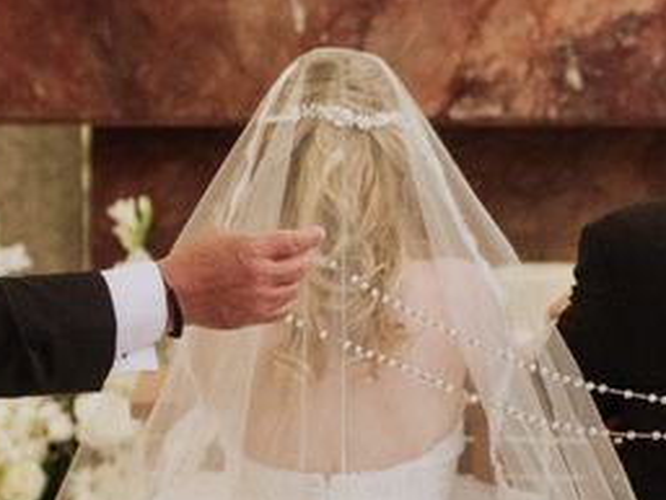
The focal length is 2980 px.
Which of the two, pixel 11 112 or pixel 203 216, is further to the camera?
pixel 11 112

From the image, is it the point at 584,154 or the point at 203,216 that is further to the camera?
the point at 584,154

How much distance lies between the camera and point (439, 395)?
377 cm

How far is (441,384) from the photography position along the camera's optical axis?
3.76m

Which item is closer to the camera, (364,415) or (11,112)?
(364,415)

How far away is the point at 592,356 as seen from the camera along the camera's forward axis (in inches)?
144

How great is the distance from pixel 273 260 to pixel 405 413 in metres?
0.55

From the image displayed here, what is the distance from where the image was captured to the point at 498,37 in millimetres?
5870

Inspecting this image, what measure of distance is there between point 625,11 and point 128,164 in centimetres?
132

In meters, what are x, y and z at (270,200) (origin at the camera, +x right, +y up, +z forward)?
(-0.08, 0.06, 3.76)

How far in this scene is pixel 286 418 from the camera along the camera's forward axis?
374 centimetres

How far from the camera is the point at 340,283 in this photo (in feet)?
12.2

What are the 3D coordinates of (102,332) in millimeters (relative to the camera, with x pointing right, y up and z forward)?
(-250, -90, 3259)

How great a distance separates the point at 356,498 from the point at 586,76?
7.50ft

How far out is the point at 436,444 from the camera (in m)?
3.79

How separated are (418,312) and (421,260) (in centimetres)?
8

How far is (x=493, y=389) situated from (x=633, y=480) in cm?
21

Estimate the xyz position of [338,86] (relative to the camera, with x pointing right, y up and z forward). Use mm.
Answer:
(7, 206, 3772)

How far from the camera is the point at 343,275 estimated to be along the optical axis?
12.2 ft

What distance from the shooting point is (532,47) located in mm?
5874

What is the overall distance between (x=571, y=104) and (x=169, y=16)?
82 cm
